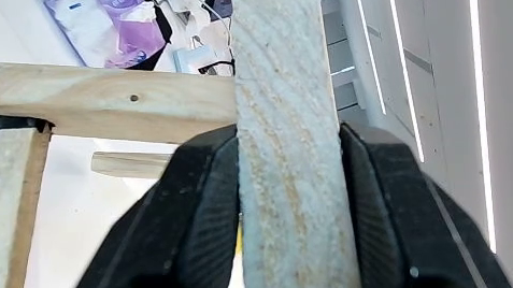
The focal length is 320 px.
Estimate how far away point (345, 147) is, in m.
0.079
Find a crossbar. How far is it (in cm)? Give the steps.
Location: (89, 103)
Edges: (83, 137), (88, 69)
Size in pixels = √((88 - 83)² + (137 - 69)²) = 68 px
Real size ≈ 2.7 cm
Distance from the camera = focal length · real size / size in pixels = 320 · 2.7 / 68 = 12.7 cm
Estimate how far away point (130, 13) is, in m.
0.389
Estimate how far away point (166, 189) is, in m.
0.062
